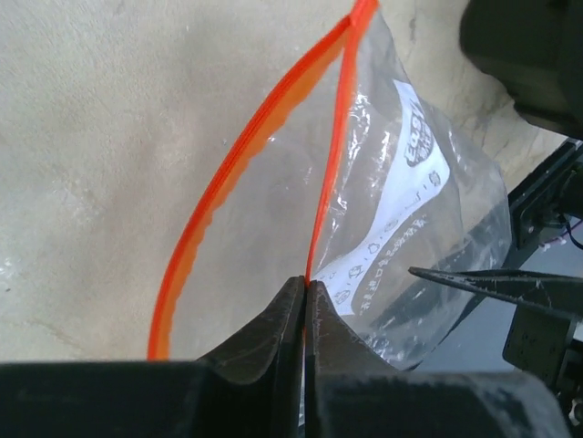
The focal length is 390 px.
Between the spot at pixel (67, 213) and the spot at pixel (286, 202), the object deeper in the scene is the spot at pixel (286, 202).
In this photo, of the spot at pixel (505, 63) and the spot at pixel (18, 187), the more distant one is the spot at pixel (505, 63).
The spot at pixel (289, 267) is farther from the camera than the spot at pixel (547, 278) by nine centimetres.
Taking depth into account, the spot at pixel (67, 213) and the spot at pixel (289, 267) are fourteen centimetres apart.
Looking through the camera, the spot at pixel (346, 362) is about seven centimetres away.
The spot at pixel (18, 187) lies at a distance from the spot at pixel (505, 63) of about thirty centimetres.
